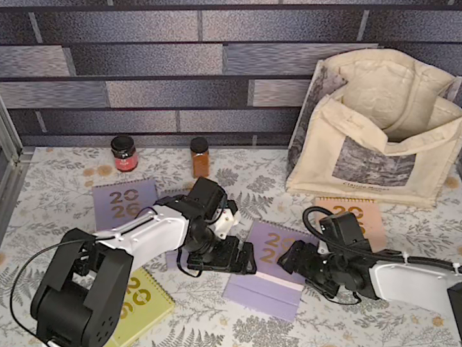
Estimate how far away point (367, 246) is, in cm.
78.5
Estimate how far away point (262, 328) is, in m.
0.93
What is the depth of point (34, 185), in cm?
116.1
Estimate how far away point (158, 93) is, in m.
1.15
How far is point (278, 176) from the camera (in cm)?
118.0
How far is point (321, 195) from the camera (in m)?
1.13
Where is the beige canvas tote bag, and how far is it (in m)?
(389, 125), 1.122 m
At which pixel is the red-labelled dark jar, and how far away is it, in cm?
(124, 153), 113.0 cm
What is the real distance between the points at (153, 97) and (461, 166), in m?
0.85
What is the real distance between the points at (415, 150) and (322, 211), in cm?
24.8
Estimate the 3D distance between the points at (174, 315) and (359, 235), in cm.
40.3
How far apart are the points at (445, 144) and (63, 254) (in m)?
0.76
